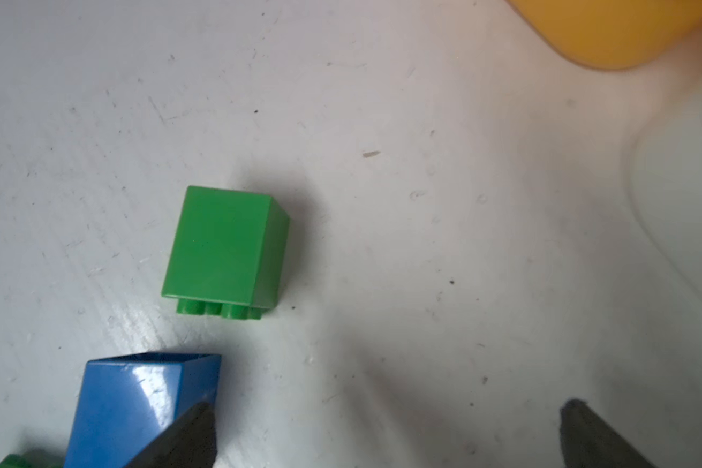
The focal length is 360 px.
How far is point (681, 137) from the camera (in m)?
0.13
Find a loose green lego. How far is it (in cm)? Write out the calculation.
Position in the image: (223, 248)
Edge pixels: (216, 315), (236, 191)
Size in the image = √((236 - 216)² + (315 - 191)²) = 126 px
Physical size ≈ 4.4 cm
Depth = focal length · physical size / size in the image = 360 · 4.4 / 126 = 12.6 cm
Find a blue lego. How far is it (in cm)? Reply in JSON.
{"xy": [131, 408], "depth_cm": 11.5}
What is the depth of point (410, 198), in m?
0.17
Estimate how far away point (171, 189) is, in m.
0.17
